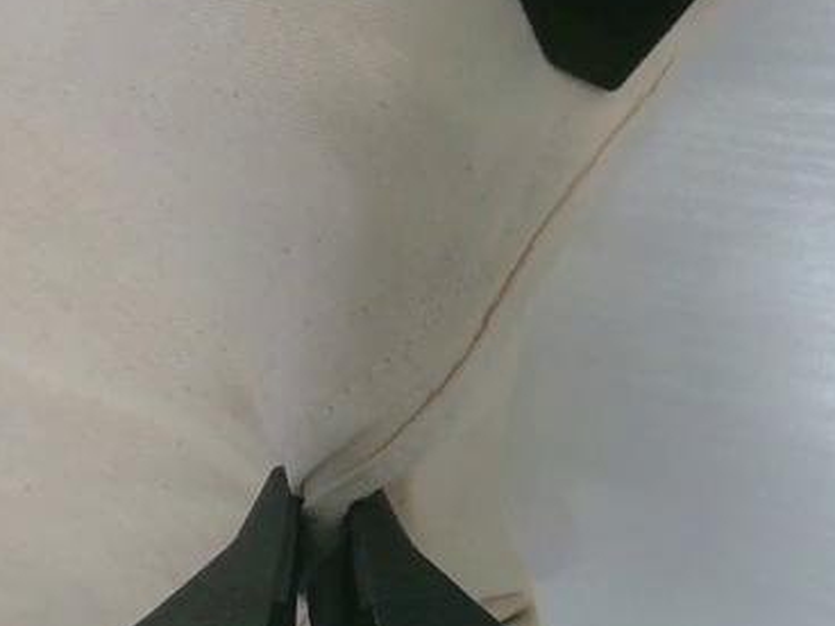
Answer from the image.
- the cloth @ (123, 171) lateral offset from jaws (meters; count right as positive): -0.046
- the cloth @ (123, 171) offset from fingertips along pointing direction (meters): 0.083
